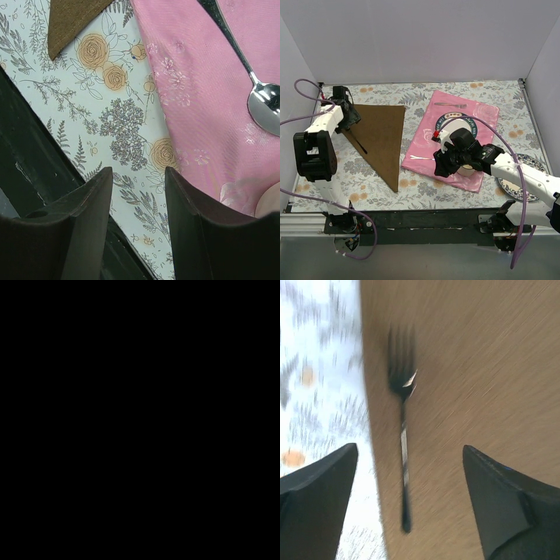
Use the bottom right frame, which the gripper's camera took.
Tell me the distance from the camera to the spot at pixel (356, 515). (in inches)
9.6
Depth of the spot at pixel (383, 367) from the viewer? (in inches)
7.7
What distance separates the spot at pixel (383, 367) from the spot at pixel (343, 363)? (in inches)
1.3
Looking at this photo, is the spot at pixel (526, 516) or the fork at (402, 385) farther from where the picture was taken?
fork at (402, 385)
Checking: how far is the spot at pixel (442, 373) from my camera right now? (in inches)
7.9
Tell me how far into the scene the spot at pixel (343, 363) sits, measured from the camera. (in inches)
7.6
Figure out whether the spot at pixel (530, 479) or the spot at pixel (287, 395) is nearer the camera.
spot at pixel (530, 479)
